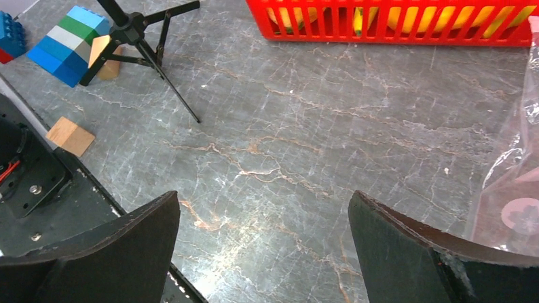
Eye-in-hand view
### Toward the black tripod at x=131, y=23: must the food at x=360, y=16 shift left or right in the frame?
left

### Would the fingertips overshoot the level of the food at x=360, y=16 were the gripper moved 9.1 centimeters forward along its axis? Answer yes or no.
no

